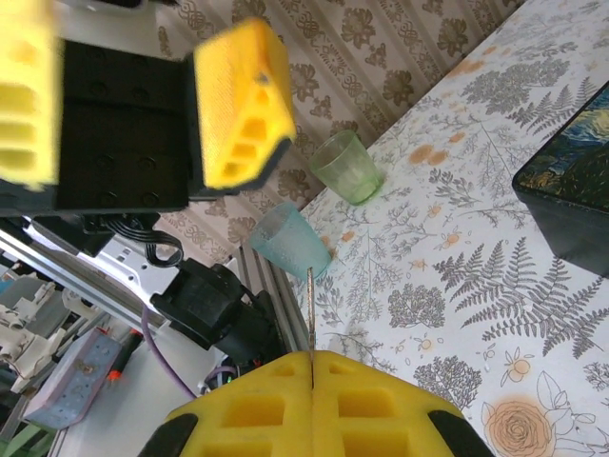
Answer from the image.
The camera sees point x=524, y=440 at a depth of 23.7 centimeters.
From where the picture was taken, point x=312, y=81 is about 68.7 centimeters away.
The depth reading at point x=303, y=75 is 68.0 centimeters.
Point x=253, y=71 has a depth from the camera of 10.4 centimeters.
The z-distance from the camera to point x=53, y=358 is 108.4 centimeters.
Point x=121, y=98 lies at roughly 14.9 centimeters from the camera.
